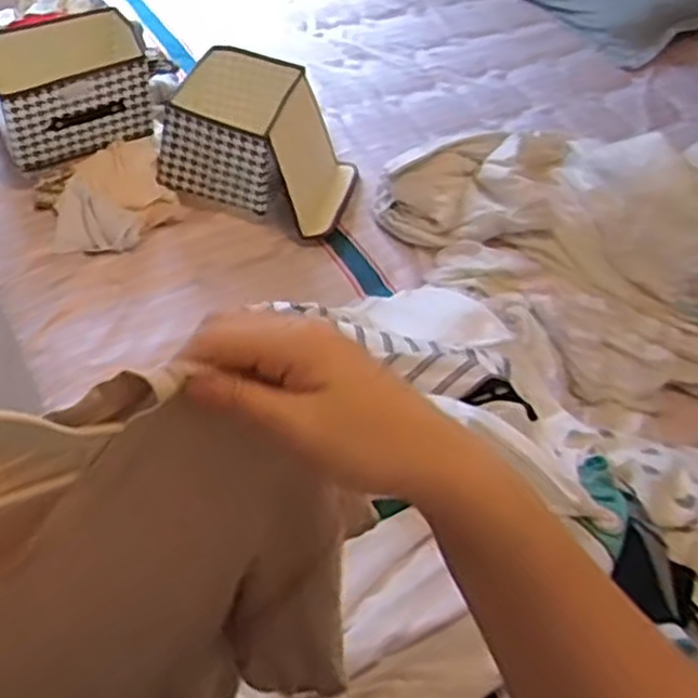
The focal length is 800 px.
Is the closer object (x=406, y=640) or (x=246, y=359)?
(x=246, y=359)

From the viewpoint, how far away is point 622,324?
4.503ft

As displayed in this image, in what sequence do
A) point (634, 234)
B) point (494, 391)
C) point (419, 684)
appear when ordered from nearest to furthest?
point (419, 684) → point (494, 391) → point (634, 234)

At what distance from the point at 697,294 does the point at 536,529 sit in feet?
3.665

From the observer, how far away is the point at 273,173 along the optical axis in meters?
1.289

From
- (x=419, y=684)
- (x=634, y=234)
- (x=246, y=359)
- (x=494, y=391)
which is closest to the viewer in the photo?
(x=246, y=359)

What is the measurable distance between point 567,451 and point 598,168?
1.732 feet

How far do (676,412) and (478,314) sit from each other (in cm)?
32.9

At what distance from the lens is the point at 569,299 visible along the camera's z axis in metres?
1.325

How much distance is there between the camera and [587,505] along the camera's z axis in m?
0.993

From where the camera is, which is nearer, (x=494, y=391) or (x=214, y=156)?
(x=494, y=391)

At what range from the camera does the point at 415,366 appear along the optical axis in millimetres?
1067

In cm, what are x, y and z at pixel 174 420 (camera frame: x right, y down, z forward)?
(-7.7, 2.9, 34.8)

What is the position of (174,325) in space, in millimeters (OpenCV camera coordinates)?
(-281, -43, 1258)

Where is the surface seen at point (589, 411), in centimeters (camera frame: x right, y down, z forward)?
(32.4, 7.3, 125.7)

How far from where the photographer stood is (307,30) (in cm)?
187.9

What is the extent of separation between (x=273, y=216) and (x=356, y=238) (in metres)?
0.161

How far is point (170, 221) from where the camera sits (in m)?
1.355

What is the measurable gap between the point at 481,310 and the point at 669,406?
31.2cm

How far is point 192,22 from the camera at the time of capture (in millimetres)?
1918

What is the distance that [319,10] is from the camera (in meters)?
1.929

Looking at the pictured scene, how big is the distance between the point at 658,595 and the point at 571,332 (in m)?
0.432
